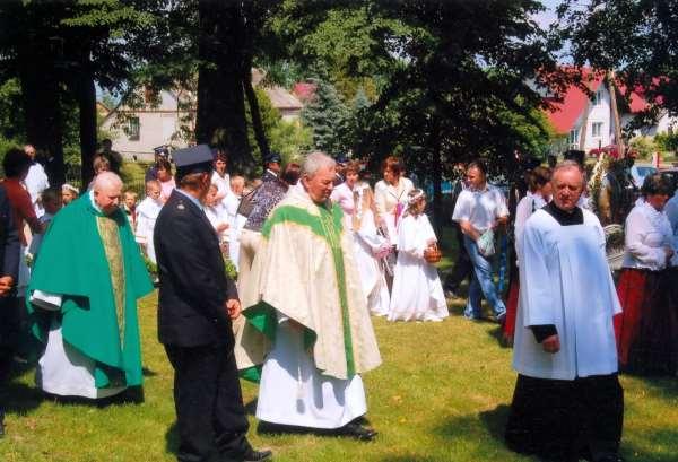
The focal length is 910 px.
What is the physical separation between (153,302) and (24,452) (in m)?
6.00

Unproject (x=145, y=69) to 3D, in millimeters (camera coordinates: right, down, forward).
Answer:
(-4157, -3466, 19625)

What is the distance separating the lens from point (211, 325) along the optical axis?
5.68m

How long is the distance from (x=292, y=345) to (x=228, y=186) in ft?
22.5

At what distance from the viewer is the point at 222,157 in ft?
45.2

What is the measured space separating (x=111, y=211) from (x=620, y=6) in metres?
10.1

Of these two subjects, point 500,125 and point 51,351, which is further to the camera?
point 500,125

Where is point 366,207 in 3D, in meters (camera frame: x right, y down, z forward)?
(0.36, -0.31, 11.78)

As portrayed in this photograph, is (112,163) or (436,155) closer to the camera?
(112,163)

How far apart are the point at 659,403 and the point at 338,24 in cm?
1070

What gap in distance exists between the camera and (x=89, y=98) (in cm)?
2452

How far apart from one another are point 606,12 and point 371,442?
1059 cm

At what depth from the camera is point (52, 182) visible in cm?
2122

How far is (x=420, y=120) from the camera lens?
17.8m

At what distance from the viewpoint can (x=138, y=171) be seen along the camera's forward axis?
153 ft

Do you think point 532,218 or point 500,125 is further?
point 500,125

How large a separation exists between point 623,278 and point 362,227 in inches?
163

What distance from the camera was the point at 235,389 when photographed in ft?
19.8

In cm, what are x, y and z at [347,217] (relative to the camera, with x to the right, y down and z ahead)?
(11, -18, 1196)

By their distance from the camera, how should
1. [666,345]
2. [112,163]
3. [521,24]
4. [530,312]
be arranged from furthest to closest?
[521,24]
[112,163]
[666,345]
[530,312]

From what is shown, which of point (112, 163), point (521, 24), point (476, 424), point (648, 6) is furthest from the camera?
point (521, 24)

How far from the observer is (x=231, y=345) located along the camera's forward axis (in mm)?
5922

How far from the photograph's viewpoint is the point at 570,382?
6016 millimetres
